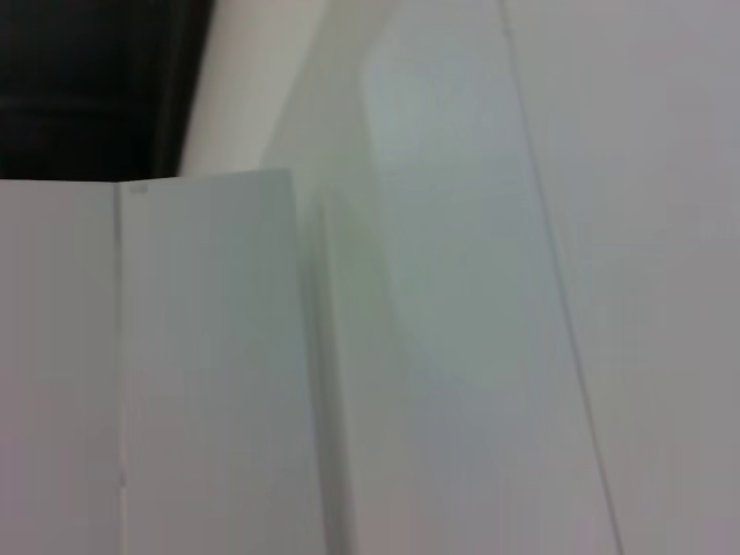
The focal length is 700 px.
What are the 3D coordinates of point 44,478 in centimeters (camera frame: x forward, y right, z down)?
(129.2, -60.9, 36.3)

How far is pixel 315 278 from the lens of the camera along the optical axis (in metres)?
1.28

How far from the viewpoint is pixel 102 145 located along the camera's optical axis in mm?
4115

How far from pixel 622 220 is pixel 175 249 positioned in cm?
105.5

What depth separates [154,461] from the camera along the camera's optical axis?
1309 millimetres

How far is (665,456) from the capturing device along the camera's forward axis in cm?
52.0

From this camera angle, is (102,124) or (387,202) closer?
(387,202)

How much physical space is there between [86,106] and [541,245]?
3.85m

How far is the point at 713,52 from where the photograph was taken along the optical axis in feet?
1.55

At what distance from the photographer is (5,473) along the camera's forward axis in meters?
1.28

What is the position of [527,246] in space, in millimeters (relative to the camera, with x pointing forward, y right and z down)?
(663, 142, -31)

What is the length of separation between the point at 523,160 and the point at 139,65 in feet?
11.88

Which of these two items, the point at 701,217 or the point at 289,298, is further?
the point at 289,298

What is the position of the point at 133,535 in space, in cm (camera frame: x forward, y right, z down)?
(128.0, -44.2, 46.4)

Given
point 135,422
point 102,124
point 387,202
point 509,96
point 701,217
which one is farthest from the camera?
point 102,124

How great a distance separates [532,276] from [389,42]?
0.43 metres

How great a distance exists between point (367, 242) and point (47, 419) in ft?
2.40

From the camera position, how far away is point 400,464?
94.4 cm

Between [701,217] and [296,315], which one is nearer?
[701,217]

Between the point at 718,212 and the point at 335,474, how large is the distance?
0.88m

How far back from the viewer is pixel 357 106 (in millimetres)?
1046

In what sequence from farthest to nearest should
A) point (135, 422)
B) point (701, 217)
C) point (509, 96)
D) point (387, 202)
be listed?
point (135, 422), point (387, 202), point (509, 96), point (701, 217)

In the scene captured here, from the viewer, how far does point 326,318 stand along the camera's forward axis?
1228 millimetres
